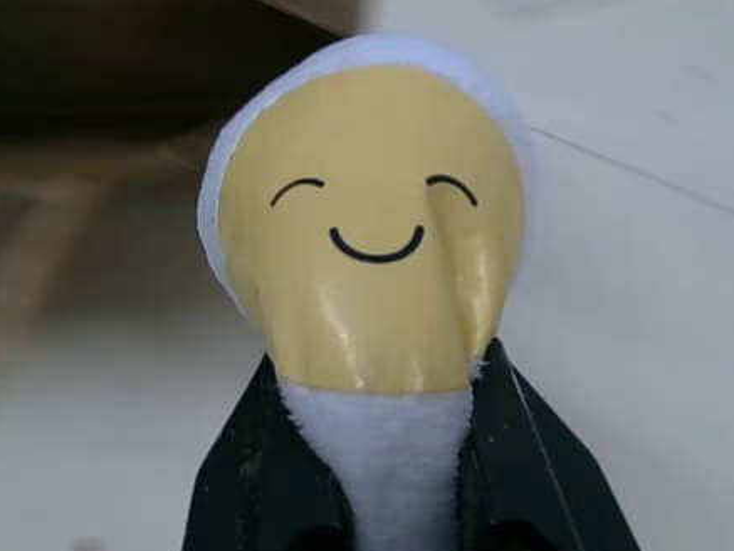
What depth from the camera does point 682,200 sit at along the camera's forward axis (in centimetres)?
25.8

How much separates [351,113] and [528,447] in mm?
42

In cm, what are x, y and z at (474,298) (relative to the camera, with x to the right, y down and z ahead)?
(1.1, 0.2, 7.2)

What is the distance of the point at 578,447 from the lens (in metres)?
0.067

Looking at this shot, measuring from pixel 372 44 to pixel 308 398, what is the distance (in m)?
0.051

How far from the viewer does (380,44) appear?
0.090 metres

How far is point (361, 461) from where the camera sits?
0.207 ft

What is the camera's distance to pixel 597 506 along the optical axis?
0.063m

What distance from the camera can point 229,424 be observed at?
0.222ft

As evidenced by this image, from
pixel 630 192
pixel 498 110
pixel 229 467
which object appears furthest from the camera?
pixel 630 192

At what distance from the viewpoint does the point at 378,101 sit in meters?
0.080

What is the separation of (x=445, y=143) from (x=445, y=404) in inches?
1.21

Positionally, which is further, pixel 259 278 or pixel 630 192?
pixel 630 192

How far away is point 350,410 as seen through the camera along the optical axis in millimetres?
63

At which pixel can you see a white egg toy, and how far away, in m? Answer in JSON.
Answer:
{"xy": [367, 210], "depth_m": 0.071}

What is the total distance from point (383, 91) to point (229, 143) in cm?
2.3

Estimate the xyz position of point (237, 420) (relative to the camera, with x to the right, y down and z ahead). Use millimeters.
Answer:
(-13, 15, 67)

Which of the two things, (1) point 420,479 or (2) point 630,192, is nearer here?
(1) point 420,479
